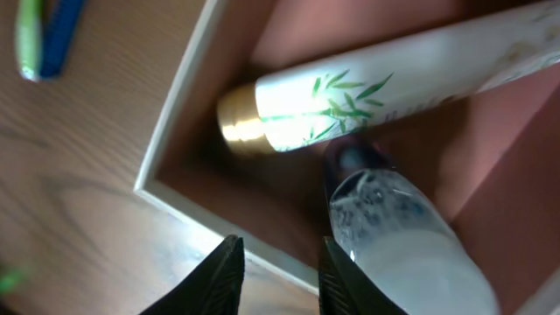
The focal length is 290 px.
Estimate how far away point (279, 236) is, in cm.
15.6
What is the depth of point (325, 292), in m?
0.09
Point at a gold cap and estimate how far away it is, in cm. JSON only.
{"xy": [241, 127], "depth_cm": 16.5}
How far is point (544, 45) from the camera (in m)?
0.13
